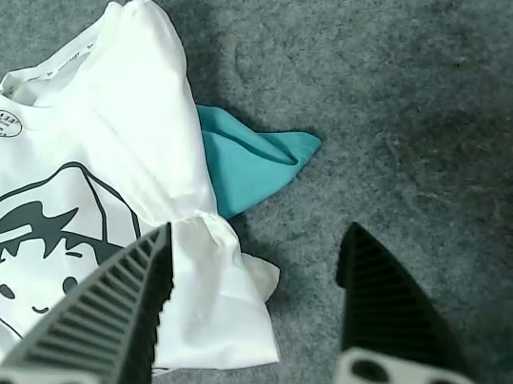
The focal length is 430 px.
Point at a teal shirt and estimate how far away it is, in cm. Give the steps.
Location: (251, 165)
Endpoints: (233, 216), (256, 132)
Size in pixels = √((256 − 233)² + (216 − 132)²) = 87 px
Real size ≈ 5.8 cm
Distance = focal length × real size / size in pixels = 430 × 5.8 / 87 = 28.7 cm
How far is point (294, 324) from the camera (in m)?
0.28
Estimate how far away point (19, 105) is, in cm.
31.8
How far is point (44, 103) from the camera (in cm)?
31.6
